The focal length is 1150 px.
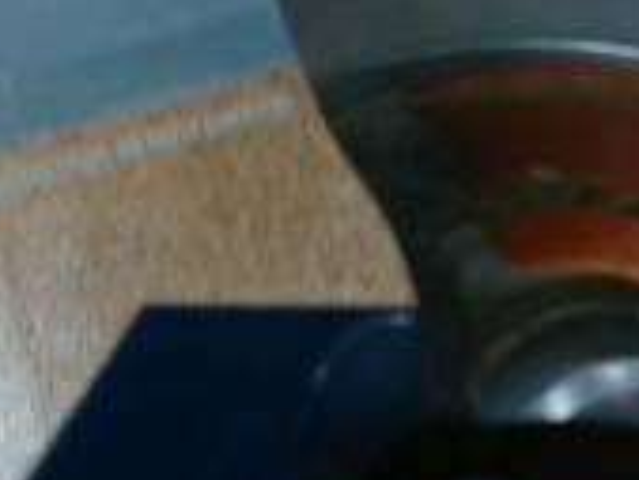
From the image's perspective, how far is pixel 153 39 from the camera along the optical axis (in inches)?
6.58

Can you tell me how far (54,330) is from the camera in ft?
0.775

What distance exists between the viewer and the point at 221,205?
236 millimetres

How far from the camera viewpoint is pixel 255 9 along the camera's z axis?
16.7cm

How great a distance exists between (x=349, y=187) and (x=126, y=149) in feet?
0.147

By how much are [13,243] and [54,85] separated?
7.5 cm

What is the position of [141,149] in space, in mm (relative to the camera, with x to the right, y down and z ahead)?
(-35, -18, 235)

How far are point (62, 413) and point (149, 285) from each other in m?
0.030

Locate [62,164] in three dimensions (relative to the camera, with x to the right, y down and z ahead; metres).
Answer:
(-0.050, -0.015, 0.235)

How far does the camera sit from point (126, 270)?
0.774 ft

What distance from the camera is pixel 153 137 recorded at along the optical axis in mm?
235

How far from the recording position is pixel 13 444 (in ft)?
0.777

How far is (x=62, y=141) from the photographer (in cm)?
23.5
